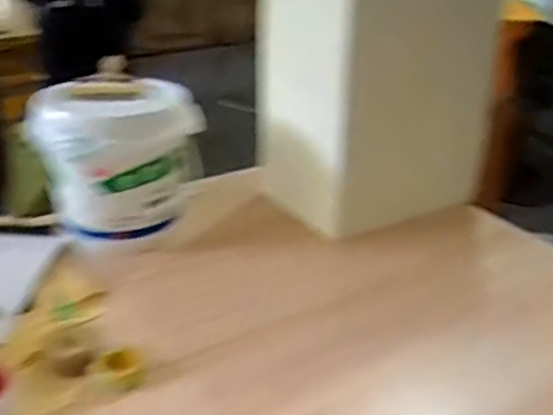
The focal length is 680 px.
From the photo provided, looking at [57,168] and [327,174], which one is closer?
[57,168]

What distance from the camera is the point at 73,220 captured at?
1.20m

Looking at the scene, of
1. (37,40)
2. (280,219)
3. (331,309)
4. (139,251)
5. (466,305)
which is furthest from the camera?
(37,40)

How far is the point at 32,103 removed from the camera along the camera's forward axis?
3.816 ft

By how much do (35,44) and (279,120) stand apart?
1.35m

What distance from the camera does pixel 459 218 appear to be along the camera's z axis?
1366 mm

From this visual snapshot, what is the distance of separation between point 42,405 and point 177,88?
24.02 inches

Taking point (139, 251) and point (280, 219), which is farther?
point (280, 219)

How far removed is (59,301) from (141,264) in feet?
0.51

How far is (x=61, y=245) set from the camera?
1174mm

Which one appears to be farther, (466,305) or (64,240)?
(64,240)

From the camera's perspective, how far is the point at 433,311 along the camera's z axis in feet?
3.19

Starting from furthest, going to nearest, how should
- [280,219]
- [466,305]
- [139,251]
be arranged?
[280,219], [139,251], [466,305]

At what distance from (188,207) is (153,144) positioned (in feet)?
0.46

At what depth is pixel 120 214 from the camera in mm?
1159

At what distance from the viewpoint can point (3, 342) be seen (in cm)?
91.4

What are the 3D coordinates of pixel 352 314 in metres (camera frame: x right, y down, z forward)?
(0.115, 0.162, 1.033)

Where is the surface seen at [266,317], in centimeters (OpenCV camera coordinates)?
(-1.5, 17.5, 108.5)

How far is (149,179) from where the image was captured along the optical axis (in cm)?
113.9

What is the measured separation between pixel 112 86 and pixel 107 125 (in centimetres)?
12.9

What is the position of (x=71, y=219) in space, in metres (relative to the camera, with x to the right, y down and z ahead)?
(-0.356, 0.021, 1.195)

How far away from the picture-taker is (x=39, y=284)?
109.3 cm

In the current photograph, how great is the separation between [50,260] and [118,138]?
232 mm
